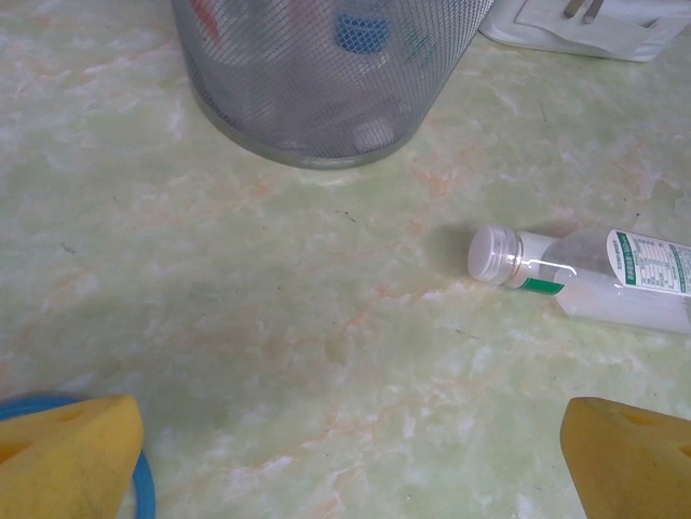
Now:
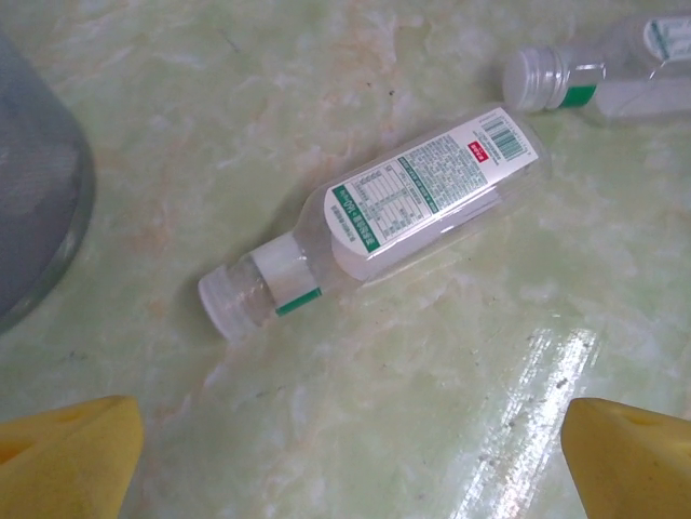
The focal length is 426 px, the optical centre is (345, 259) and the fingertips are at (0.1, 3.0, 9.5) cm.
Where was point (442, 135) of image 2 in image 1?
out of view
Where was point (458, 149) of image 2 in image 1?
out of view
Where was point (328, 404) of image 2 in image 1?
[502, 373]
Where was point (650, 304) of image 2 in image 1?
out of view
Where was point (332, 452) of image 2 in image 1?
[489, 407]
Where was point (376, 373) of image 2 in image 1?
[546, 378]
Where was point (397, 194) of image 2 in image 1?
[662, 263]
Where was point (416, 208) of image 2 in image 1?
[671, 280]
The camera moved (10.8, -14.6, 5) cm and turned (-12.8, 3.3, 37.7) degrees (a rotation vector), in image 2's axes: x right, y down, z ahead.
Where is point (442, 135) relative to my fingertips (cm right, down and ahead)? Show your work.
Match in image 1: out of view, so can't triangulate
Depth ≈ 23.3 cm
Right of the camera = (x − centre x) × depth ÷ focal length = (442 − 345) × 23.3 ÷ 426 = 5.3 cm
Down from the camera = (y − centre y) × depth ÷ focal length = (135 − 259) × 23.3 ÷ 426 = -6.8 cm
From the fingertips = (right, down, depth) − fingertips = (5.3, -6.8, 23.3) − (0.1, 3.0, 9.5) = (5.2, -9.8, 13.8) cm
Would closing now pinch that exact spot? no
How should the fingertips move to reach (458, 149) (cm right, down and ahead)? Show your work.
Match in image 1: out of view, so can't triangulate
Depth ≈ 22.7 cm
Right of the camera = (x − centre x) × depth ÷ focal length = (458 − 345) × 22.7 ÷ 426 = 6.0 cm
Down from the camera = (y − centre y) × depth ÷ focal length = (149 − 259) × 22.7 ÷ 426 = -5.9 cm
From the fingertips = (right, down, depth) − fingertips = (6.0, -5.9, 22.7) − (0.1, 3.0, 9.5) = (5.9, -8.9, 13.2) cm
Would closing now pinch that exact spot? no
